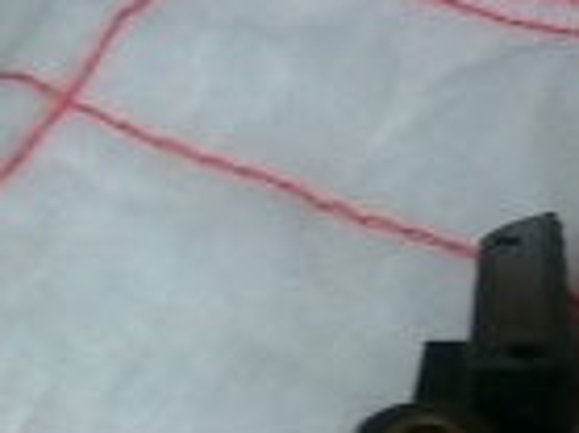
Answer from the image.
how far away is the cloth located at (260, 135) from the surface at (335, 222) about 1.9 cm
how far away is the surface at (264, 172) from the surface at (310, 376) about 2.8 cm
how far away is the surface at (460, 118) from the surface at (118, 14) about 5.5 cm
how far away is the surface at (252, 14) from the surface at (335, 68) about 1.7 cm
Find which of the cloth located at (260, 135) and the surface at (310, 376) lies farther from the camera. the cloth located at (260, 135)
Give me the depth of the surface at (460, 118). about 10.7 cm
